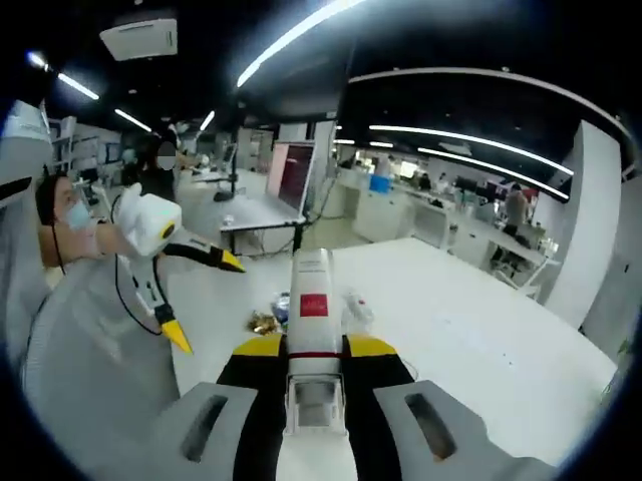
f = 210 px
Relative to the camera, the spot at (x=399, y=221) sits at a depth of 8.1 feet.
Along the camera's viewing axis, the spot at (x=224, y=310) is 1.4 feet out.
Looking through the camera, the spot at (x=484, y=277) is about 2.5 feet away.
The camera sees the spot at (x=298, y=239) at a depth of 2.9 feet.
